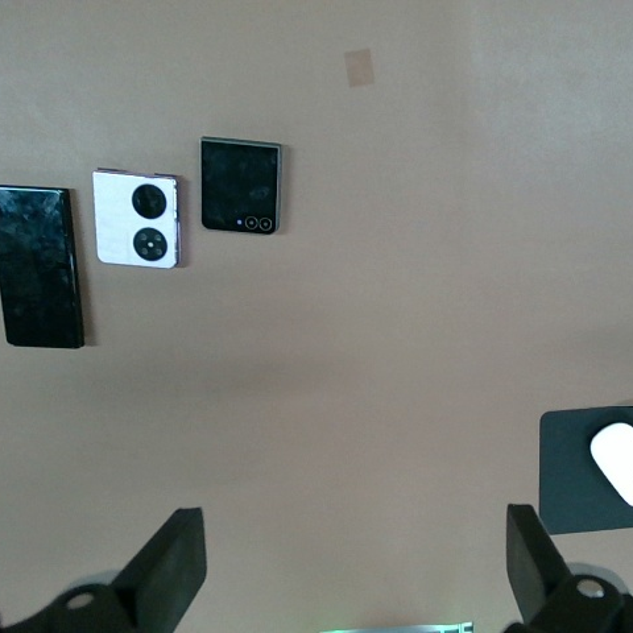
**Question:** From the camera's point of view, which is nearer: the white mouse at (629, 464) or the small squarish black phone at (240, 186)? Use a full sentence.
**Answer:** Of the white mouse at (629, 464) and the small squarish black phone at (240, 186), the camera is closer to the small squarish black phone.

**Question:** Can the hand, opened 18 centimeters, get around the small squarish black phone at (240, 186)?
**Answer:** Yep

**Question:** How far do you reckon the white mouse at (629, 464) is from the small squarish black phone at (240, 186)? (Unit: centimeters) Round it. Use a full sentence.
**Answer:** The actual distance between the white mouse at (629, 464) and the small squarish black phone at (240, 186) is close to 49 centimeters.

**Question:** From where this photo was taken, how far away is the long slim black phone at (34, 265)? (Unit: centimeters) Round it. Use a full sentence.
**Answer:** The long slim black phone at (34, 265) lies at roughly 49 centimeters from the camera.

